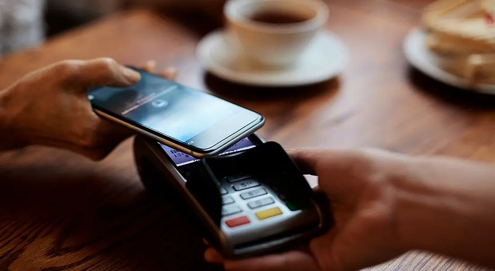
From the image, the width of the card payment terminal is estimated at 3.2 inches.
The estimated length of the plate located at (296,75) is 5.8 inches.
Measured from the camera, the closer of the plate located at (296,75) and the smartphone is the smartphone.
